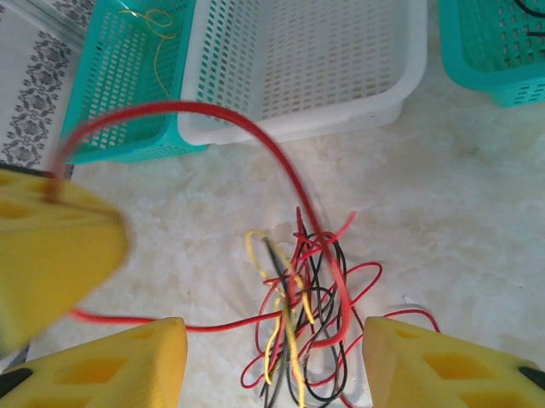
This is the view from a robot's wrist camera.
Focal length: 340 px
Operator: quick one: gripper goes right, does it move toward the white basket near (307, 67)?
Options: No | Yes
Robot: Yes
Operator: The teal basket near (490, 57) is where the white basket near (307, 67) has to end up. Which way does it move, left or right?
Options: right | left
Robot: right
